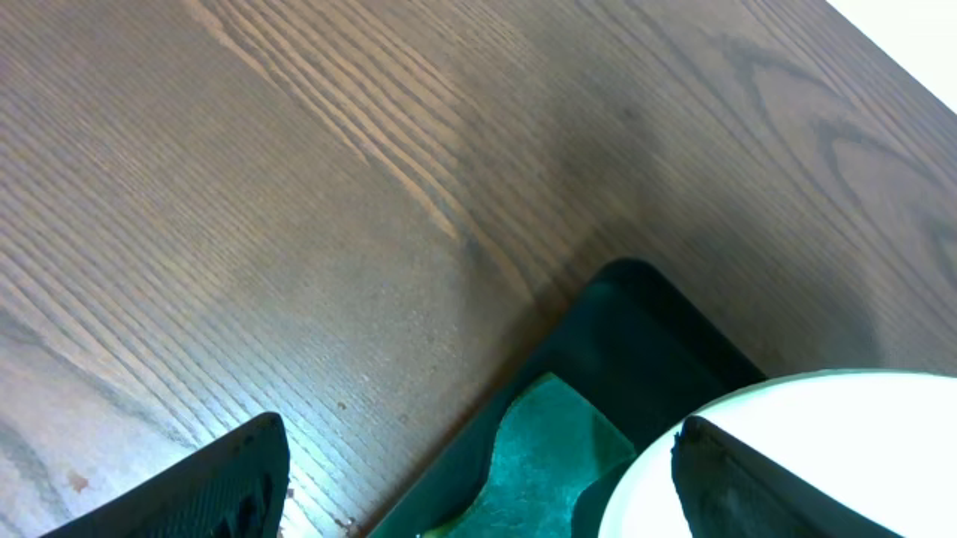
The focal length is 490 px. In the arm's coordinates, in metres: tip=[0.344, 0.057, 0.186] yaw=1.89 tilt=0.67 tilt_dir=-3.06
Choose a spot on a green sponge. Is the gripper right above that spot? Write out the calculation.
Green sponge: at (533, 447)
Where the gripper would land: (417, 387)
Offset right in the image ≈ 0.062 m
Offset up in the image ≈ -0.030 m
Image right, in the arm's axes = (cos(yaw), sin(yaw)) = (cos(1.89), sin(1.89)) = (-0.314, 0.949)
Image up, in the arm's axes = (-sin(yaw), cos(yaw)) = (-0.949, -0.314)
Move = offset right × image right + offset up × image up = 0.062 × (-0.314, 0.949) + (-0.030) × (-0.949, -0.314) = (0.009, 0.068) m
New position = tip + move = (0.344, 0.057) + (0.009, 0.068) = (0.353, 0.125) m
Length of the move = √(0.009² + 0.068²) = 0.069 m
Lined up (within 0.02 m)? 0.069 ≥ 0.02, so no
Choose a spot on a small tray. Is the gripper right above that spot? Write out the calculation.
Small tray: at (643, 323)
Where the gripper would land: (417, 387)
Offset right in the image ≈ 0.141 m
Offset up in the image ≈ 0.041 m
Image right, in the arm's axes = (cos(yaw), sin(yaw)) = (cos(1.89), sin(1.89)) = (-0.314, 0.949)
Image up, in the arm's axes = (-sin(yaw), cos(yaw)) = (-0.949, -0.314)
Move = offset right × image right + offset up × image up = 0.141 × (-0.314, 0.949) + 0.041 × (-0.949, -0.314) = (-0.083, 0.121) m
New position = tip + move = (0.344, 0.057) + (-0.083, 0.121) = (0.261, 0.178) m
Length of the move = √((-0.083)² + 0.121²) = 0.147 m
Lined up (within 0.02 m)? 0.147 ≥ 0.02, so no
